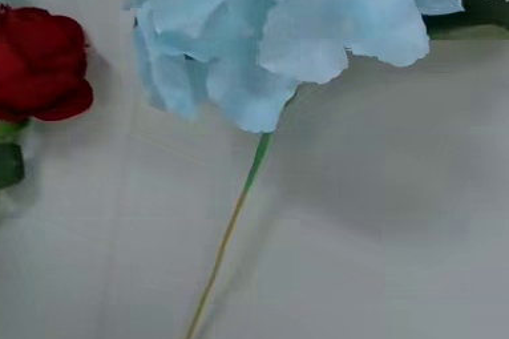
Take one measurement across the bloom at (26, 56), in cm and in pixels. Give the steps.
Real size ≈ 7.2 cm
Opposite edges: (26, 7), (26, 117)
Apparent size = 117 − 7 = 110 px
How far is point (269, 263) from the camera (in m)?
0.300
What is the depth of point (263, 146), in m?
0.305
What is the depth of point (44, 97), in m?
0.316
